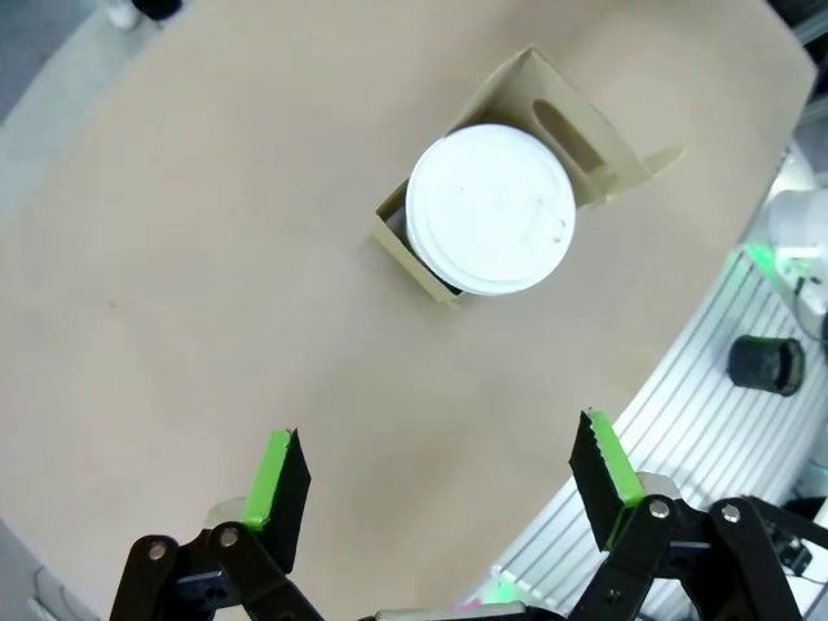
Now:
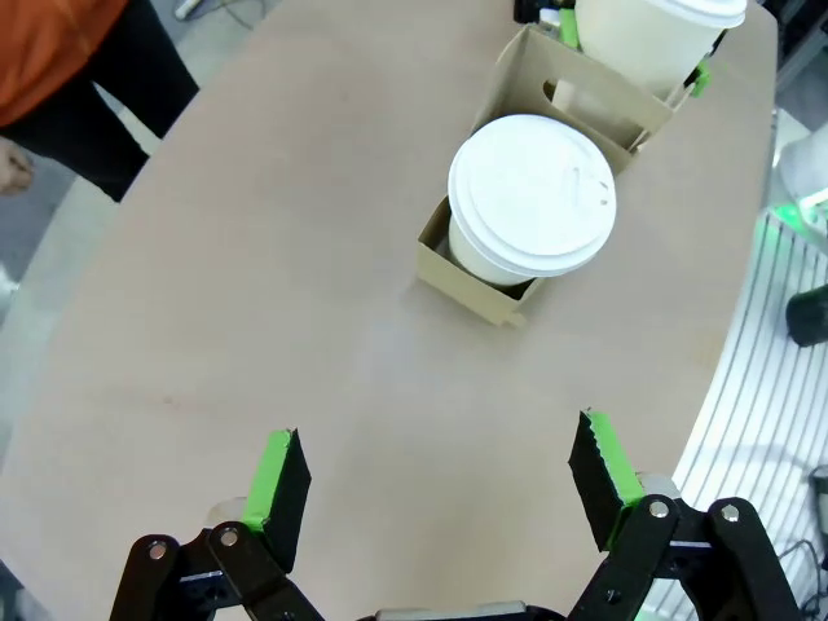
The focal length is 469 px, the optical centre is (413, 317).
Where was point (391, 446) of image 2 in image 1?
[313, 395]
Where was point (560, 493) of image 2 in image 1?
[461, 472]
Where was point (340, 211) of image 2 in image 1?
[313, 154]
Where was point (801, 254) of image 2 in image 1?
[763, 298]
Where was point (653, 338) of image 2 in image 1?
[587, 351]
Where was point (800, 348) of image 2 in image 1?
[734, 386]
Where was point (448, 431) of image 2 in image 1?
[369, 392]
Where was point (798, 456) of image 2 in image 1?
[703, 485]
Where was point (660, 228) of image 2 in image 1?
[625, 247]
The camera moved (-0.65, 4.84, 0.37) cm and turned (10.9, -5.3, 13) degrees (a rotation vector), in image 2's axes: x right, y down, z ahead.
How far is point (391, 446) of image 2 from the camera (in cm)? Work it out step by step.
In image 1: (313, 395)
Lens distortion: small
Corrected for the turn = (313, 395) rotated by (-10.9, 5.3, -13) degrees = (384, 505)
Shift in y = 505 − 446 = 59 px
Pixels from centre = 505 − 317 = 188 px
Depth = (focal length × move down − pixels from centre × move ahead) / shift = (469 × 4.84 − 188 × 0.37) / 59 = (2269.96 − 69.56) / 59 = 2200.4 / 59 = 37.3 cm
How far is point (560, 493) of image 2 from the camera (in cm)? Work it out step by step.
In image 1: (461, 472)
Lens distortion: too large to triangulate
Estimated depth ≈ 36.7 cm
